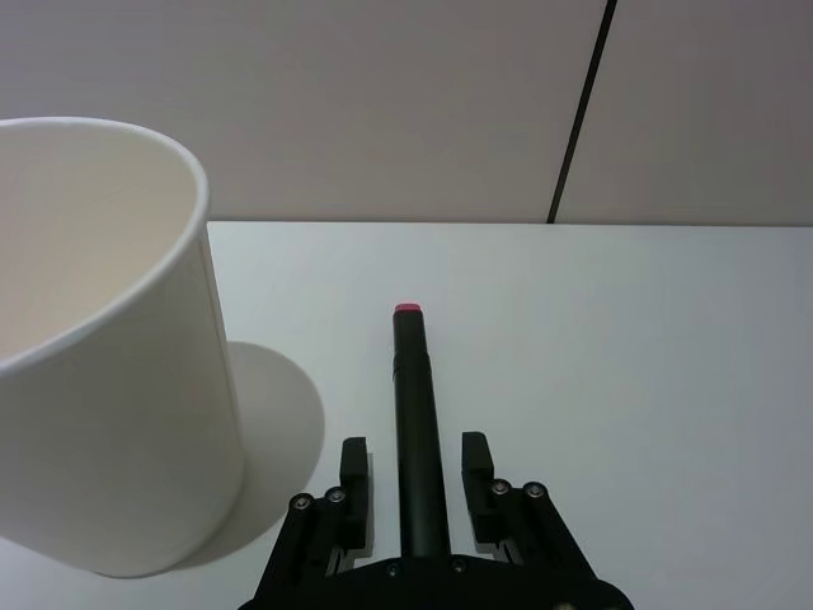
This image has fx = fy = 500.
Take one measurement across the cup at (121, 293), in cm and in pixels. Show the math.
True size ≈ 13.6 cm
Endpoints: (121, 123), (121, 576)
Apparent size = 576 - 123 = 453 px
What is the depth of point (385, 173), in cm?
27.5
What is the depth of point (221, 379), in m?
0.137
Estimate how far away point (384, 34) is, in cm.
22.4
